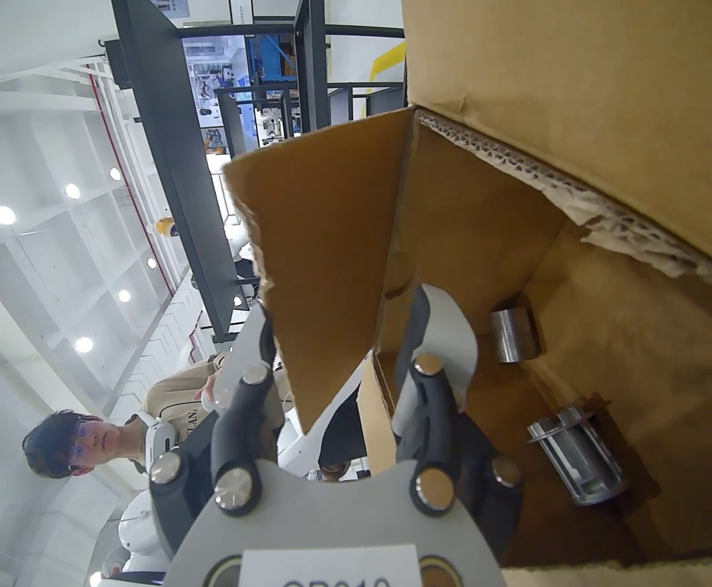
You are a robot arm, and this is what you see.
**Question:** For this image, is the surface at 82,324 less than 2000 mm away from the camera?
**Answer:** No

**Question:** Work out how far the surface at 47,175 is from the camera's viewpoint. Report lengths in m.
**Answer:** The depth is 3.422 m.

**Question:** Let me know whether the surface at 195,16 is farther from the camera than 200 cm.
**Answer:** Yes

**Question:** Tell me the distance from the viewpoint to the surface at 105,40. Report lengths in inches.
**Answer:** That's 103.5 in.

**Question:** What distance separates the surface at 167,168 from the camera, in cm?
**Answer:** Roughly 54.8 cm from the viewpoint.

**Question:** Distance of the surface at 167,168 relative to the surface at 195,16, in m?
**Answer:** Close to 3.596 m.

